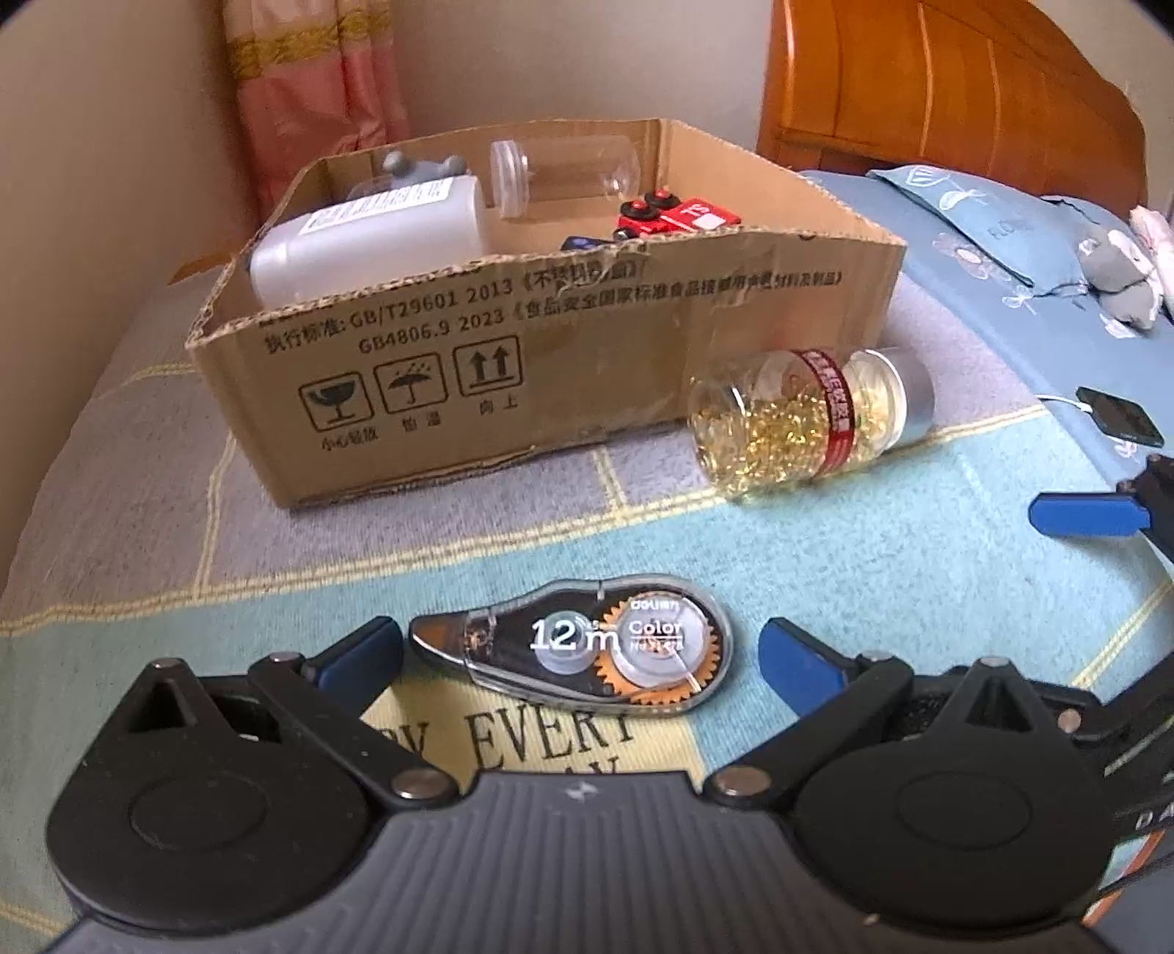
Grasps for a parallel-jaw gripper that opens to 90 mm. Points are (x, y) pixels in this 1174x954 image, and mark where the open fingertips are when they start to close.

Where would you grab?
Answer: [[565, 755], [574, 558]]

